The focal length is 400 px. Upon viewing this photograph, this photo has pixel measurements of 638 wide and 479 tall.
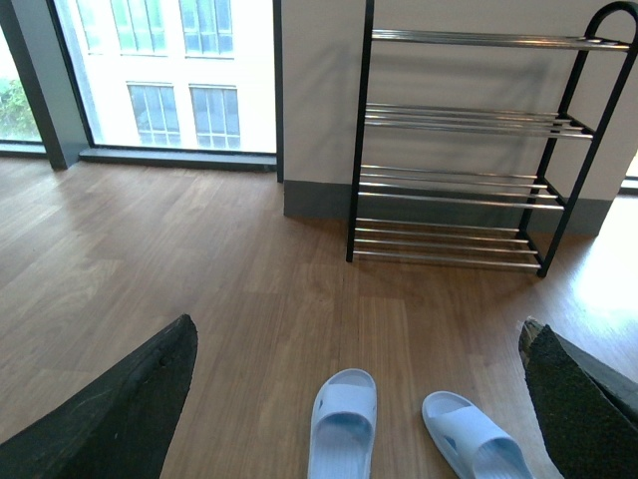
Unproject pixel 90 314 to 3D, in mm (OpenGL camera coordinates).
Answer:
(-478, -149, -830)

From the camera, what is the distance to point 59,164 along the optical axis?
5.009 ft

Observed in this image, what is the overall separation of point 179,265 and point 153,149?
844 mm

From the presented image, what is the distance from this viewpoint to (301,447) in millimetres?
603

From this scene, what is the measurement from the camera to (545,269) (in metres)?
0.931

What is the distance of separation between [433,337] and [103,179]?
4.085 ft

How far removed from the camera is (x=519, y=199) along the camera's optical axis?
1.054 metres

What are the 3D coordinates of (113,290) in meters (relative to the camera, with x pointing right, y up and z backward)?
(-0.464, -0.106, -0.897)

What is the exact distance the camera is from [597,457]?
2.92 inches

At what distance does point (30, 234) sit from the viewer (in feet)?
3.598

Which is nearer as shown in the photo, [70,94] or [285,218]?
[285,218]

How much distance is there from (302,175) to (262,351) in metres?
0.504

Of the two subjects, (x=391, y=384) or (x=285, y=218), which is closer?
(x=391, y=384)

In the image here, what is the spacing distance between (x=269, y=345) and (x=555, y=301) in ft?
2.067

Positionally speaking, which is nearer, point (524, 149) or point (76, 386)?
point (76, 386)

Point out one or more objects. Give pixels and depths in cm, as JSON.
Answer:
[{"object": "floor", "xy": [151, 268], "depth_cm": 96.6}]

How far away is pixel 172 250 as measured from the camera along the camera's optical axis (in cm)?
102.8

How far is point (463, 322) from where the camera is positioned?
81.8 cm
